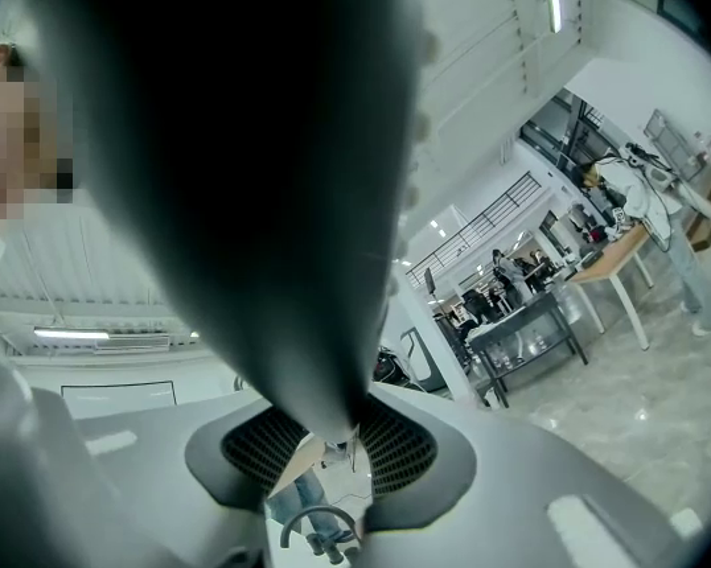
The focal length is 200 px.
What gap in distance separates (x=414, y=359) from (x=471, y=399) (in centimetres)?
113.6

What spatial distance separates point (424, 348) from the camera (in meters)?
3.004

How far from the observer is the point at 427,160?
2325mm

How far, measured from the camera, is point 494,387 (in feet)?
6.226

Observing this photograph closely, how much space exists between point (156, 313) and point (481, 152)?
5035 mm

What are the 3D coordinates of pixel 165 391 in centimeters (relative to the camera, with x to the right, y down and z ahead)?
(-195.7, 114.0, 139.4)

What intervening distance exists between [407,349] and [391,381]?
1.699 meters

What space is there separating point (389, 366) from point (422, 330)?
117.4 centimetres

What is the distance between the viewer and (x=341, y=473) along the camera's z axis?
77.28 inches

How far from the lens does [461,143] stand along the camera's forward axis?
227.5 centimetres

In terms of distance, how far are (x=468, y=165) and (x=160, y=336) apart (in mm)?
5345

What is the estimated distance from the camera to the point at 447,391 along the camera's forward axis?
2.555 meters

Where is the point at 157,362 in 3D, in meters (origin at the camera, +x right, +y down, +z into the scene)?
(-3.600, 1.461, 2.510)

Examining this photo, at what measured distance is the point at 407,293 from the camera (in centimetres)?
283.8

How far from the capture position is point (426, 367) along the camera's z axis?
2.931 m

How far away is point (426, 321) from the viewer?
2.641m

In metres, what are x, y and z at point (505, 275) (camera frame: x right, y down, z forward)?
(2.827, -0.167, 3.344)
